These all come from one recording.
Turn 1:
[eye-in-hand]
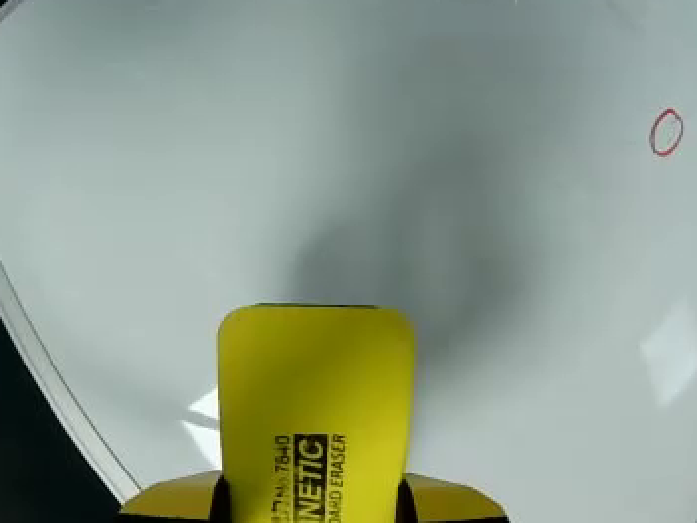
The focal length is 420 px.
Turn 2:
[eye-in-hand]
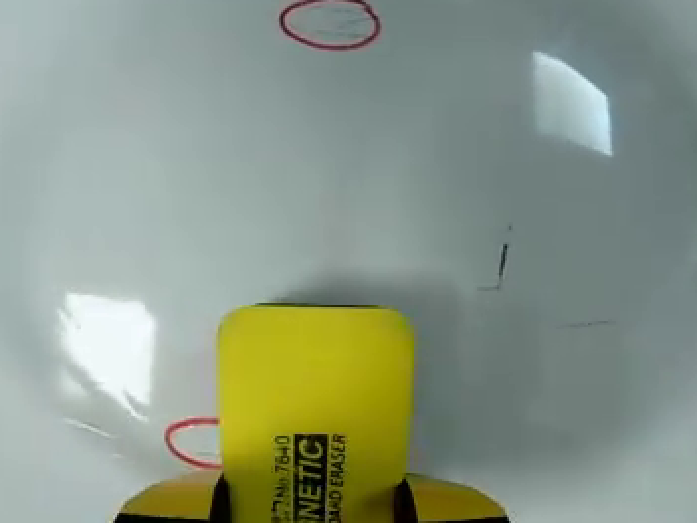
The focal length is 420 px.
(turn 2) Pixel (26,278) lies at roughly 12.6 cm from the camera.
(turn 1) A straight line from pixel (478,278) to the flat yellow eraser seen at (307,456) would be 11.4 cm long.
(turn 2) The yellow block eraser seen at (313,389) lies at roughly 9.1 cm from the camera.
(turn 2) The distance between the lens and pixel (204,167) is 13.5 cm.
